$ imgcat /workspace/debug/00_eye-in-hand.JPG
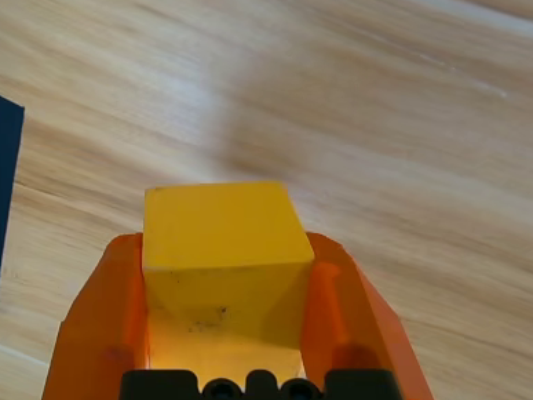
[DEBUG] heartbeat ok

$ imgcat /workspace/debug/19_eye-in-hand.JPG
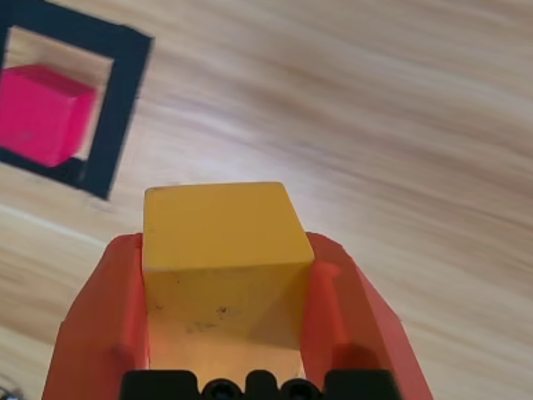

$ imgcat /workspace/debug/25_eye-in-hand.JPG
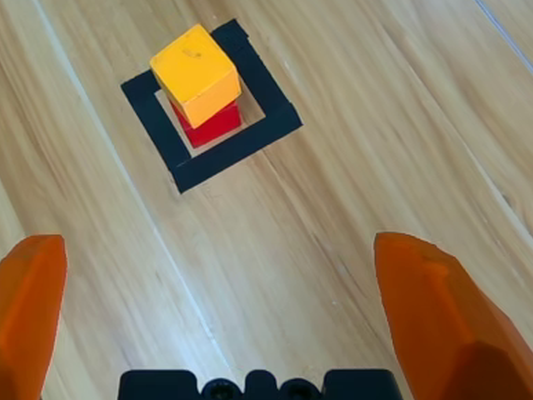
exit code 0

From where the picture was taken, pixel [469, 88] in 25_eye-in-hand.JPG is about forty centimetres away.
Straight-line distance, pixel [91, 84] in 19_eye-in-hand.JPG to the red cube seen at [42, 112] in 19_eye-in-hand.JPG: four centimetres.
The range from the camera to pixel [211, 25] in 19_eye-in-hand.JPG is twenty-nine centimetres.
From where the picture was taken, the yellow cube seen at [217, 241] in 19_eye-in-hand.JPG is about thirteen centimetres away.
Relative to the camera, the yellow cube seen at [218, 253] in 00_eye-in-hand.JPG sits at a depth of thirteen centimetres.
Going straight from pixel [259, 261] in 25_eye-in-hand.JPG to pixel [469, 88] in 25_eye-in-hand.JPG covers nineteen centimetres.
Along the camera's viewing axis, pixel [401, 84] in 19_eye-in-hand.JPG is thirty centimetres out.
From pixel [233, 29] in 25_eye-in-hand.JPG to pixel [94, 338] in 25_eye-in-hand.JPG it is twenty-five centimetres.
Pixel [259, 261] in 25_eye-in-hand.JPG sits thirty-eight centimetres from the camera.
